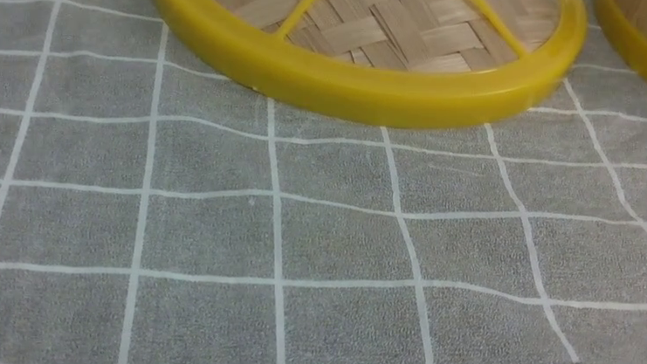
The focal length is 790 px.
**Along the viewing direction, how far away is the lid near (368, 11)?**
approximately 35.9 cm

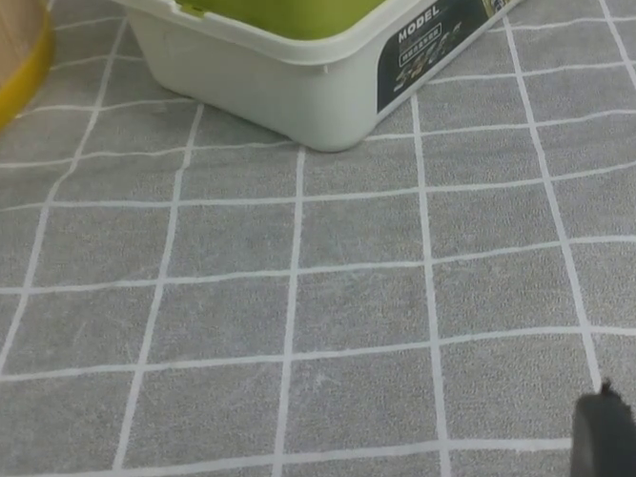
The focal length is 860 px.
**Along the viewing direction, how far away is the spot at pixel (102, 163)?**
approximately 38.4 cm

